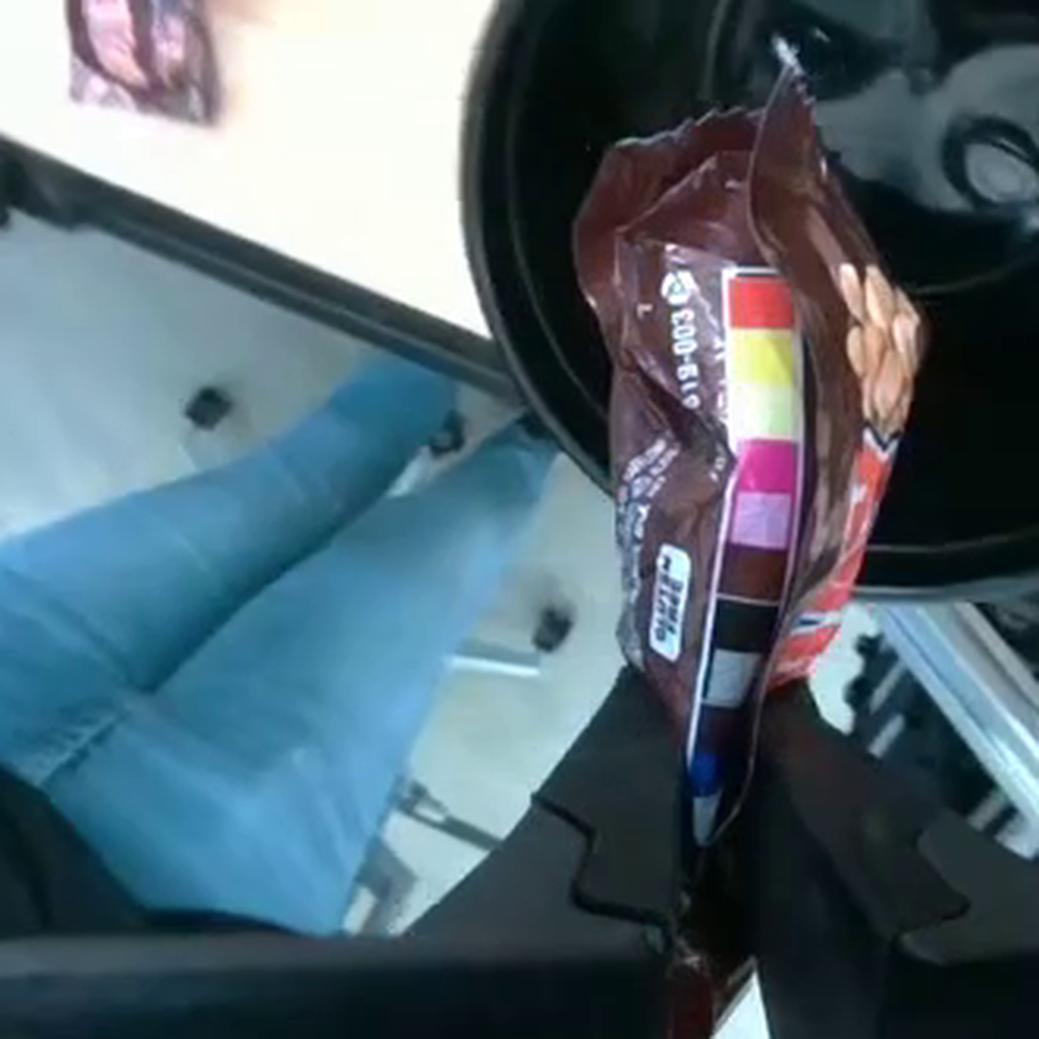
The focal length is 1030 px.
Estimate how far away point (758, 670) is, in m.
0.086
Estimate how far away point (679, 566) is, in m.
0.087
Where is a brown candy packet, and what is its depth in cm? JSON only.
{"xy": [761, 331], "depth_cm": 7.9}
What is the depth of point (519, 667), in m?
1.615
